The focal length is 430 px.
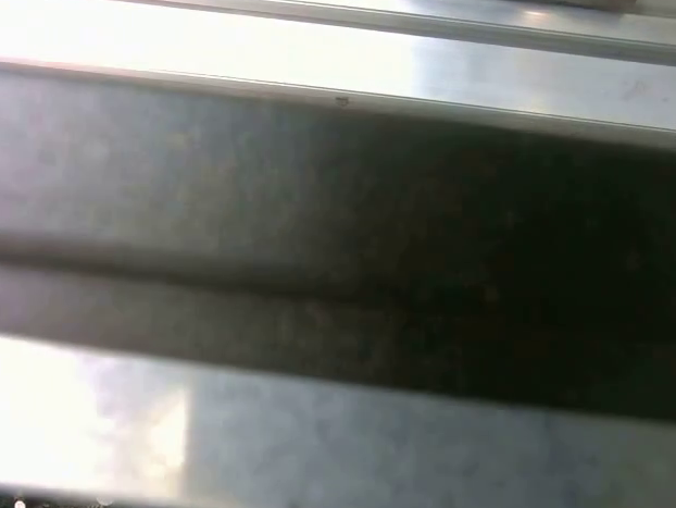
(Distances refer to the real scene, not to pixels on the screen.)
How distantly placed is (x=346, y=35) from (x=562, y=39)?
0.332 feet

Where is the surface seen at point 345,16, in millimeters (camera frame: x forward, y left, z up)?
(202, -3, 112)

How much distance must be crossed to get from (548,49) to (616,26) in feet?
0.111

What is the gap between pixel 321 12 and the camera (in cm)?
20.3

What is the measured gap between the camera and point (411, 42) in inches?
7.91

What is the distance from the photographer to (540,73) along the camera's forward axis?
198 mm

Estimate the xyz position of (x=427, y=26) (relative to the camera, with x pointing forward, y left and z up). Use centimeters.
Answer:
(20.1, -4.2, 10.7)

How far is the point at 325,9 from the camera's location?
20.2 centimetres

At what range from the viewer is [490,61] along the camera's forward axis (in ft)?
0.655

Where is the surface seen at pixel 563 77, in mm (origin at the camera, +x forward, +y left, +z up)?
(198, -105, 82)

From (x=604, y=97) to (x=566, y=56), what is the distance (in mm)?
26

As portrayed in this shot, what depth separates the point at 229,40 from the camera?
201 mm

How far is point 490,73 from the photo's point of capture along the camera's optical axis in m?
0.199

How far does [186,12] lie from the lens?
203 mm

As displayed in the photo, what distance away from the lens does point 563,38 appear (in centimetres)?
20.0
